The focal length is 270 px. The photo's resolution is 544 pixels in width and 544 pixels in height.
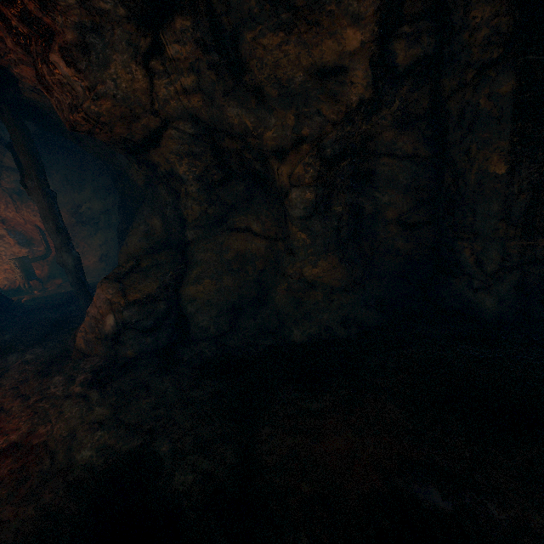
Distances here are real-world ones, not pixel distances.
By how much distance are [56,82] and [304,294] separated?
4.20 m

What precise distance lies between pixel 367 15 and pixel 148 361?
208 inches

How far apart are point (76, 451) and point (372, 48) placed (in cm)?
561

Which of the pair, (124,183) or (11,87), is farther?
(124,183)

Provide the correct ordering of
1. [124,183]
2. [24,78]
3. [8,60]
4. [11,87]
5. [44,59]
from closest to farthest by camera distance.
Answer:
[44,59], [8,60], [24,78], [11,87], [124,183]

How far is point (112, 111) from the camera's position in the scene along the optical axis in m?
3.62

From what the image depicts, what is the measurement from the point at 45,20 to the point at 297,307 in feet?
14.9

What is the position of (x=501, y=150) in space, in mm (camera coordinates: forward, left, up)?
(3055, -2573, 1360)

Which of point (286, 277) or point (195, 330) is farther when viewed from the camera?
point (195, 330)

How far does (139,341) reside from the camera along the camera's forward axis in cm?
436

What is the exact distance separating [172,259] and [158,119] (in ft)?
7.12

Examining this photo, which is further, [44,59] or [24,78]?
[24,78]

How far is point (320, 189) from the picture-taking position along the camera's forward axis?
12.9ft

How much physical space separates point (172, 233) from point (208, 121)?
7.40ft

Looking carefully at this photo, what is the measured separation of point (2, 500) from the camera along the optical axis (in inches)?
94.9

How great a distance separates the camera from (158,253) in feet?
16.2

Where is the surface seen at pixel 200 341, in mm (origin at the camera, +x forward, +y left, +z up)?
(4387, 1158, -1117)

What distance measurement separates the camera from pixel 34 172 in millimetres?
5453

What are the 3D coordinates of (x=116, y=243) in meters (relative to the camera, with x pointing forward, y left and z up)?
(9.59, 5.50, 1.00)

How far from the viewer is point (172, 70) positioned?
11.8ft

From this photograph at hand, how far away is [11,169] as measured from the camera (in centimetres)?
915

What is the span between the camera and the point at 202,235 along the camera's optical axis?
4719 millimetres

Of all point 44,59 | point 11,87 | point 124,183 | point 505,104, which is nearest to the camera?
point 505,104
